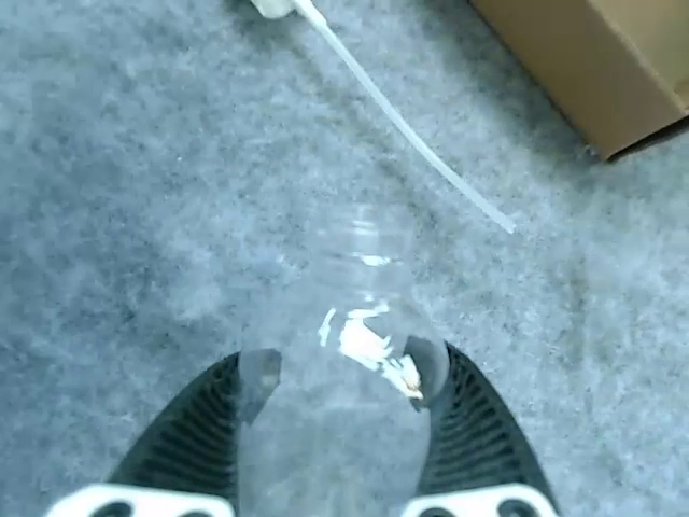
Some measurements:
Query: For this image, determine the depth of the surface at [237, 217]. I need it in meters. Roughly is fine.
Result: I'd say 0.15 m.
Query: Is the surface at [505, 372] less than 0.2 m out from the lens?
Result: Yes
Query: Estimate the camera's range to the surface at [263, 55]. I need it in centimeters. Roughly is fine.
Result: Its depth is about 16 cm.
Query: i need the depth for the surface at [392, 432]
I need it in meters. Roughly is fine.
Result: Approximately 0.10 m.
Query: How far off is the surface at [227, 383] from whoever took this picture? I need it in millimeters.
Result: About 106 mm.
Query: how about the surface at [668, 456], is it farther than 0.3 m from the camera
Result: No
